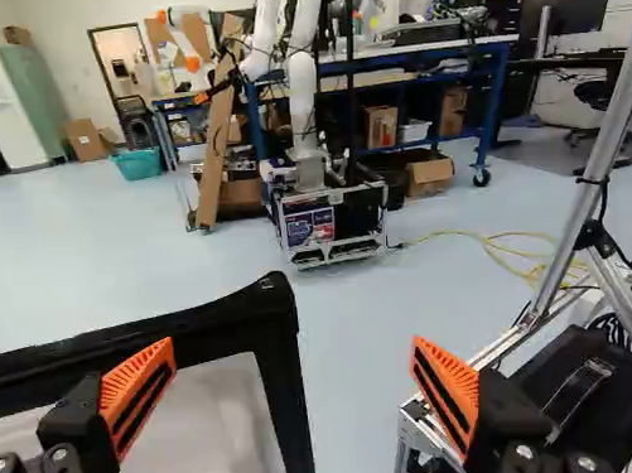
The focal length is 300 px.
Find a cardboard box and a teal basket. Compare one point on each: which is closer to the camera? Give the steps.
Cardboard box: at (382, 117), depth ≈ 212.2 cm
Teal basket: at (135, 164), depth ≈ 382.2 cm
Compare the depths: 212.2 < 382.2
Answer: cardboard box
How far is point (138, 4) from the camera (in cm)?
482.4
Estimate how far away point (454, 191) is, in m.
2.413
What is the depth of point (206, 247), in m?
2.089
